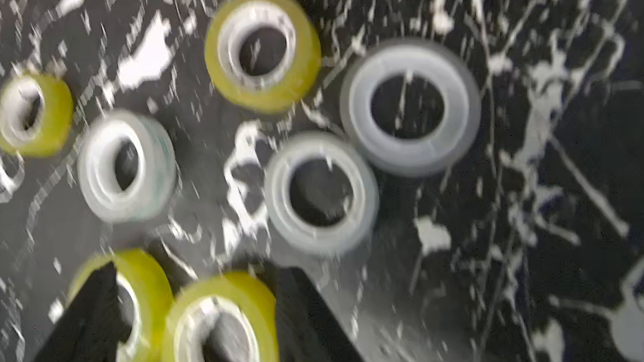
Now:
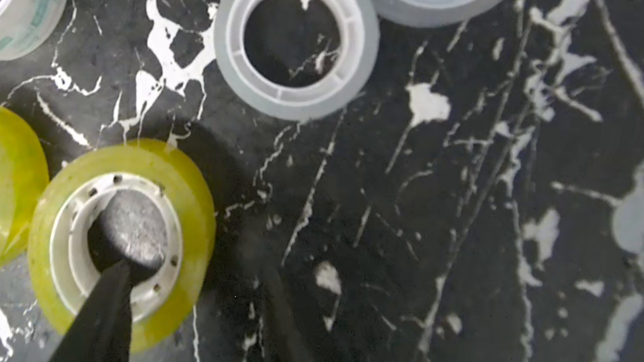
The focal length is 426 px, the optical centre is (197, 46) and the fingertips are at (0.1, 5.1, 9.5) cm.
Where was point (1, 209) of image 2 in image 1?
[145, 326]
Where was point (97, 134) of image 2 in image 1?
[202, 268]
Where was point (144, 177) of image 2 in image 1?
[230, 301]
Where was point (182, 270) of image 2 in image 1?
out of view
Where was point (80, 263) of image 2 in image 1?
out of view
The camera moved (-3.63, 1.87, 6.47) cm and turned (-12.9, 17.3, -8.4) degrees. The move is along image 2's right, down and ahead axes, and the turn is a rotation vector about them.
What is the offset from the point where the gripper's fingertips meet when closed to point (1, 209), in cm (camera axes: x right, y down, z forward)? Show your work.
Same point in image 1: (145, 326)
Lens distortion: small, but non-square pixels can throw off triangulation
Estimated depth ≈ 11.5 cm
Right of the camera ≈ -5.3 cm
Down from the camera ≈ 4.1 cm
Offset = (right, down, depth) - fingertips = (-5.3, 4.1, 11.5) - (0.1, 5.1, 9.5) = (-5.4, -1.0, 2.0) cm
If I closed now, would that point be between the fingertips? no
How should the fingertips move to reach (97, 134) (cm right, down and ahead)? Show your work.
Same point in image 1: (202, 268)
Lens distortion: small
Without the rotation = (202, 268) rotated by (12.9, -17.3, 8.4) degrees = (50, 154)
Parallax in x = 50 - 97 = -47 px
Pixels from centre = 50 - 197 = -147 px
Depth = (focal length · move right - pixels from centre · move ahead) / parallax = (426 · (-3.63) - (-147) · 6.47) / (-47) = (-1546.38 - (-951.09)) / (-47) = -595.29 / (-47) = 12.7 cm
Right of the camera ≈ -3.0 cm
Down from the camera ≈ 2.4 cm
Offset = (right, down, depth) - fingertips = (-3.0, 2.4, 12.7) - (0.1, 5.1, 9.5) = (-3.1, -2.7, 3.2) cm
If I closed now, would that point be between the fingertips? no
